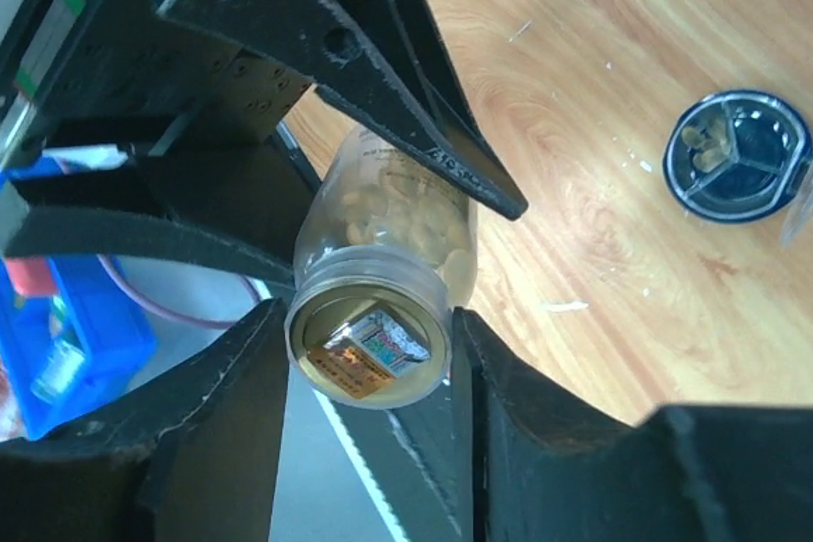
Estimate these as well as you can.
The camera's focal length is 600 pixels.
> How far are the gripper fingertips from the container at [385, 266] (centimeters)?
My estimate: 2.1 cm.
